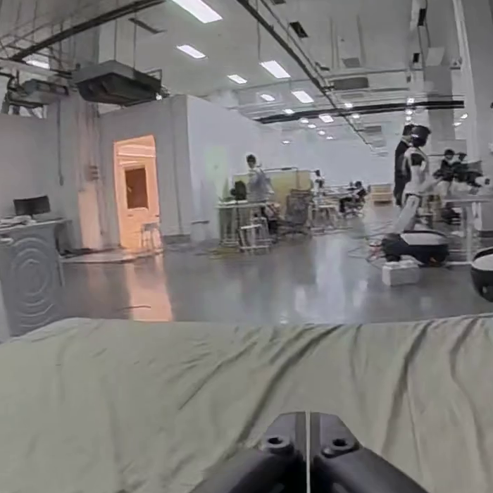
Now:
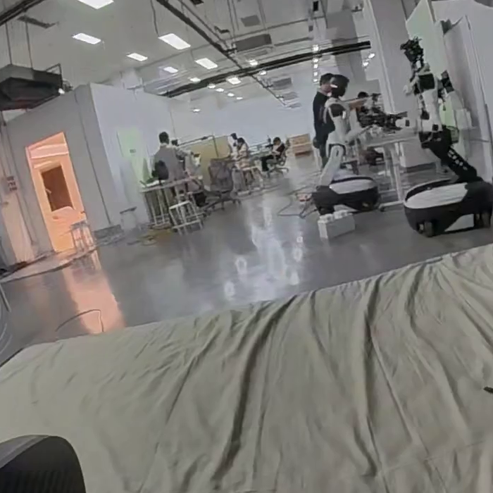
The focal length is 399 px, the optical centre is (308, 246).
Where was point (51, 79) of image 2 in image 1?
[151, 82]
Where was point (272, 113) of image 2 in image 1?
[358, 157]
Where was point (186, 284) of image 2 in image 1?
[242, 302]
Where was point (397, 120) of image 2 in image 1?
[477, 177]
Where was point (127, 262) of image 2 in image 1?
[190, 270]
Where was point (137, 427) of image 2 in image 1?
[148, 408]
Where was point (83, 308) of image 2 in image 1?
[136, 302]
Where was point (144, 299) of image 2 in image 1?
[198, 308]
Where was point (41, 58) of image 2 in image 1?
[144, 61]
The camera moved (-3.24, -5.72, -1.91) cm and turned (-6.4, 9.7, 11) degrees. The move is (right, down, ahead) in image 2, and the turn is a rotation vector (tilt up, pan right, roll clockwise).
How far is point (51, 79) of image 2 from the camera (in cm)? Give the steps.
Same point in image 1: (151, 82)
Lens distortion: too large to triangulate
Estimated depth ≈ 595.3 cm
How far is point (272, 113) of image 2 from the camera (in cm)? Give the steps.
Same point in image 1: (358, 157)
Lens distortion: too large to triangulate
Estimated depth ≈ 694.9 cm
